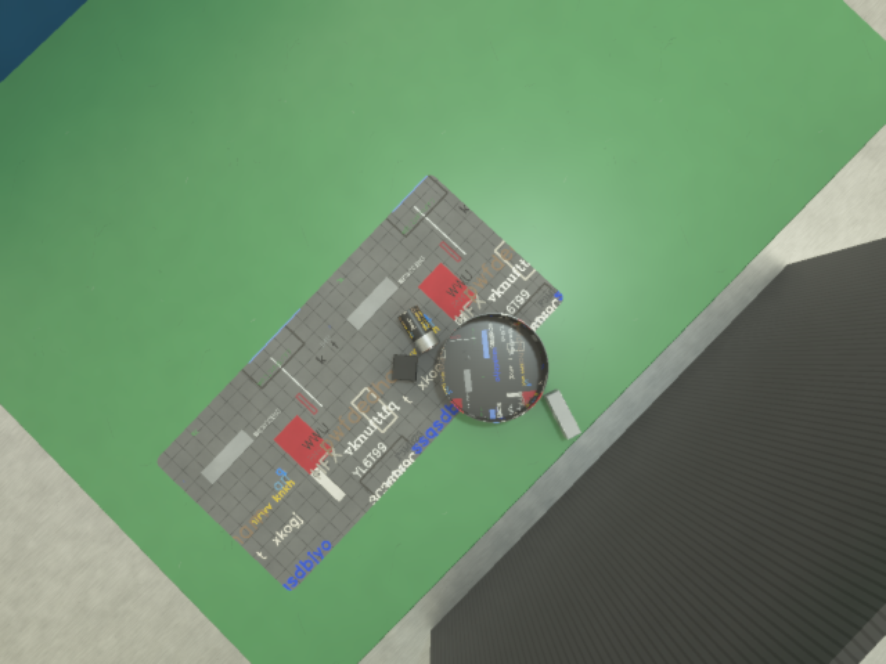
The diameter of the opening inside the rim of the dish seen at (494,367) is 0.145 meters.
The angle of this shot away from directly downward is 3 degrees.
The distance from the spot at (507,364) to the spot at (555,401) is 0.085 meters.
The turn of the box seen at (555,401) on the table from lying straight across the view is 63 degrees.
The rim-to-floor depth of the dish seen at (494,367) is 0.046 meters.
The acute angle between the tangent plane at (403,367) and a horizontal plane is 0 degrees.
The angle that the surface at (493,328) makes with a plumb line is 90 degrees.
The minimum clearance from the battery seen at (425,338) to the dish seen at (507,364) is 0.007 meters.
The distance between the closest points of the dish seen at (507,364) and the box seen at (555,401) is 0.010 meters.
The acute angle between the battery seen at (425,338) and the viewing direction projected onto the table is 35 degrees.
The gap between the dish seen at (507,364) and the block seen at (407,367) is 0.031 meters.
